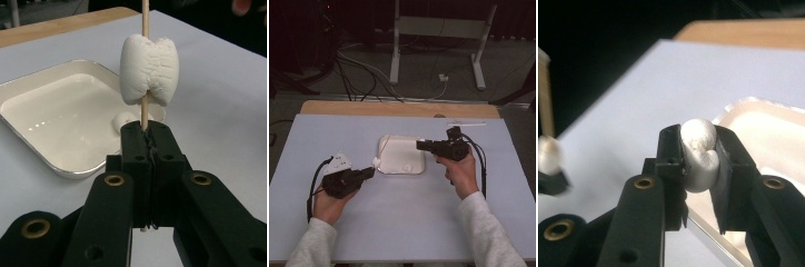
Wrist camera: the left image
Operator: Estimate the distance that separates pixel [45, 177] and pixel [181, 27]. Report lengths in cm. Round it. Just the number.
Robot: 46
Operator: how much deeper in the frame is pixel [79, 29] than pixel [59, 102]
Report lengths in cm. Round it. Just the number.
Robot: 16
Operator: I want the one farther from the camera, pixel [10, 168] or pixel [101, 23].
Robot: pixel [101, 23]
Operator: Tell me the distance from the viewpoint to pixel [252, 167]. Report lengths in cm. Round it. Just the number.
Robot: 27
